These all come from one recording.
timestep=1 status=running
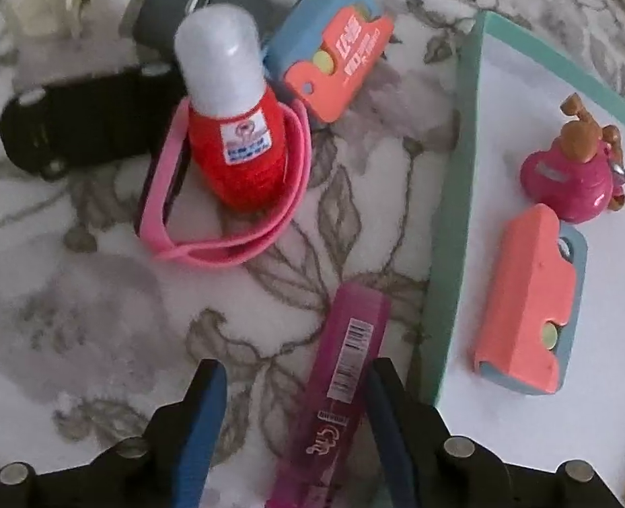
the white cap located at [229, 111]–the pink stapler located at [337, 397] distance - 8.9 cm
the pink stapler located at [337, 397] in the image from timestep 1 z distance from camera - 12.4 cm
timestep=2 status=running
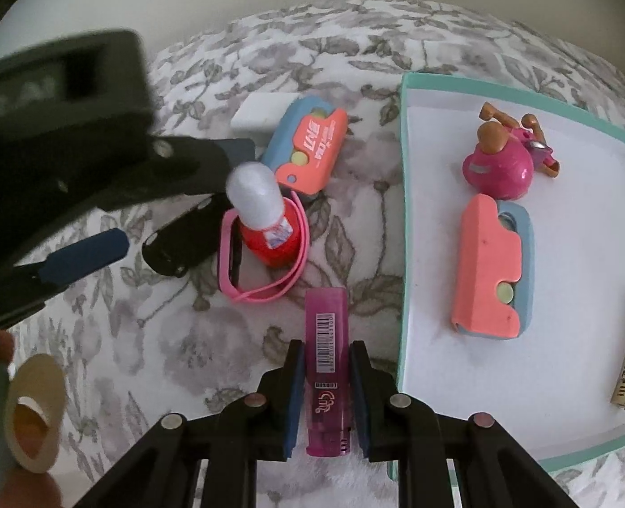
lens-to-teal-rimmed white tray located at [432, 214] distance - 14.6 cm
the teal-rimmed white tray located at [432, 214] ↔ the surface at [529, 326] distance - 8.5 cm
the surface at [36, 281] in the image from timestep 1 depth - 12.2 cm
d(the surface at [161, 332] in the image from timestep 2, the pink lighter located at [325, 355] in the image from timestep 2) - 12.7 cm
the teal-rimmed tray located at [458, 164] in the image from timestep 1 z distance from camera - 14.9 cm
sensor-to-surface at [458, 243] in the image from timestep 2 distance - 13.7 cm
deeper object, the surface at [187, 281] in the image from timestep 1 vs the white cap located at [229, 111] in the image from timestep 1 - The surface at [187, 281] in the image from timestep 1
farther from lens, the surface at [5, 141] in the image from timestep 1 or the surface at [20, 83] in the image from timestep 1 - The surface at [20, 83] in the image from timestep 1
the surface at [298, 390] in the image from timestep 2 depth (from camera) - 9.0 cm
